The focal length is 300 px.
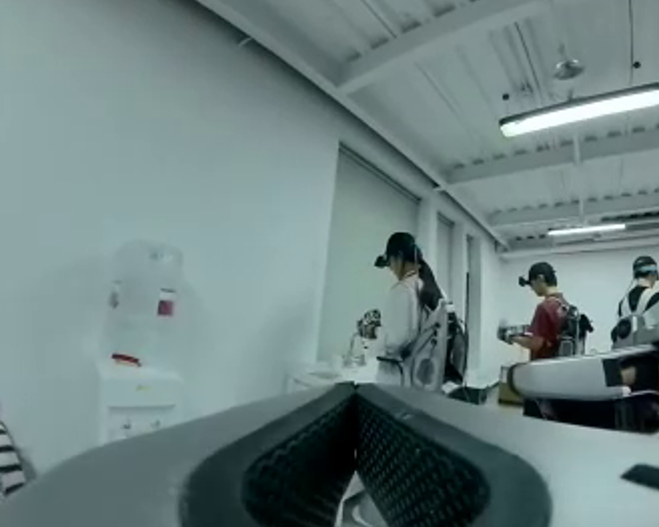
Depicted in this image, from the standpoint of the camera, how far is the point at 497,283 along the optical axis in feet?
15.288

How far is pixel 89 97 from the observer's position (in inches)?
44.47

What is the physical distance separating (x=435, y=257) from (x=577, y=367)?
3.545 metres

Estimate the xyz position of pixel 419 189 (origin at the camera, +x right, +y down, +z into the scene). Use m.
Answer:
(1.058, -0.873, 3.391)

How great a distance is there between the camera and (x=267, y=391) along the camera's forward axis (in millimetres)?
1724

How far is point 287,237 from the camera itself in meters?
1.941

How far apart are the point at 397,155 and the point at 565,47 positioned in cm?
190.9

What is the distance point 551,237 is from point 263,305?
4687 mm

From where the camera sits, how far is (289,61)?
5.960 ft

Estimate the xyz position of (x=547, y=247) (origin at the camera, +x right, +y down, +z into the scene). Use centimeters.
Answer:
(352.3, -21.4, 419.2)

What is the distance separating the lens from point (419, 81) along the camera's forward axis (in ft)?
7.001

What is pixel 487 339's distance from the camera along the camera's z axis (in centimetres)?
423.4

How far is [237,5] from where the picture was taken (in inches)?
56.22

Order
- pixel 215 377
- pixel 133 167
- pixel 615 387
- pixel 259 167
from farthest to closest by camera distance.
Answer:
pixel 259 167 → pixel 215 377 → pixel 133 167 → pixel 615 387

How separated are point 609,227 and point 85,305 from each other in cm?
559.7

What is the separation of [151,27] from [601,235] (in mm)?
5765

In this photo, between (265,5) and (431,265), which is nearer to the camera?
(265,5)

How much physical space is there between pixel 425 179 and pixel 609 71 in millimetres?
2211

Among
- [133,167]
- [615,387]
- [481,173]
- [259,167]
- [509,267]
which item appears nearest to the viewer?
[615,387]

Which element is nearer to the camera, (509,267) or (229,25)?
(229,25)

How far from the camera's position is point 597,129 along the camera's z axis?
210.6 cm

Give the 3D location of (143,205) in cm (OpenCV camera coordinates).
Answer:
(-89.9, -26.6, 133.3)

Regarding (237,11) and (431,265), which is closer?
(237,11)
